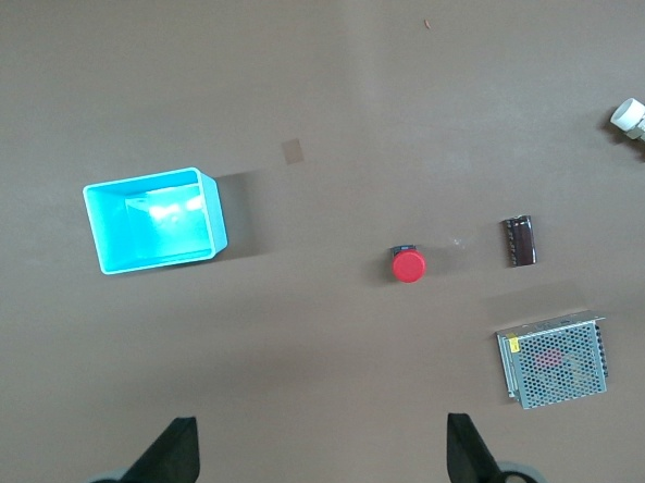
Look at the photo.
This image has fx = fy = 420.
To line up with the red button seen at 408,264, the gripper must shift right.
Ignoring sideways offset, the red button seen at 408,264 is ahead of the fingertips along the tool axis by 33.1 cm.
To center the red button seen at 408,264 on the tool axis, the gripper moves 7.6 cm right and 3.4 cm up.
